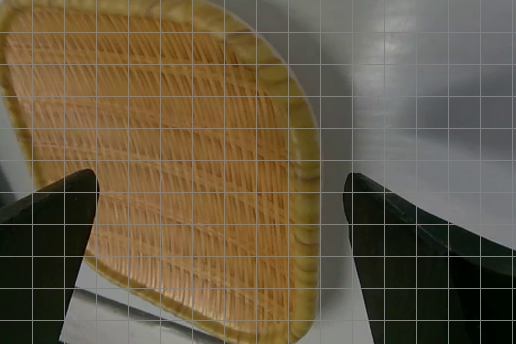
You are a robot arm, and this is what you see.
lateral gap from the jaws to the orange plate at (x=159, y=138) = Left by 3.4 cm.
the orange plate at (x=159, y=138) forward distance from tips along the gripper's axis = 5.8 cm.
